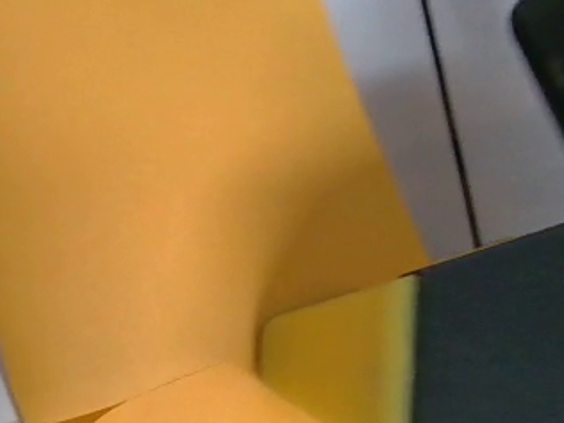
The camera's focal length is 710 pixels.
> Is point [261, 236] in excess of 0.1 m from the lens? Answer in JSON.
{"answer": true}
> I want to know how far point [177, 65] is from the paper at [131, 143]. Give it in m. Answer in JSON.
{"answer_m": 0.021}
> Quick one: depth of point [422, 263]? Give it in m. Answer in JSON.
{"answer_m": 0.204}
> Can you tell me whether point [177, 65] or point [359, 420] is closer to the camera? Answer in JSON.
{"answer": "point [359, 420]"}
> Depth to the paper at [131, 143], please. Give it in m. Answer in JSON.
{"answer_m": 0.149}
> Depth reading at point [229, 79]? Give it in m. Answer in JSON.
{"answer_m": 0.171}
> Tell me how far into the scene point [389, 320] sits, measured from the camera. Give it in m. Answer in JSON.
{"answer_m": 0.130}
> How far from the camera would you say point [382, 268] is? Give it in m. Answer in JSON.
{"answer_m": 0.195}
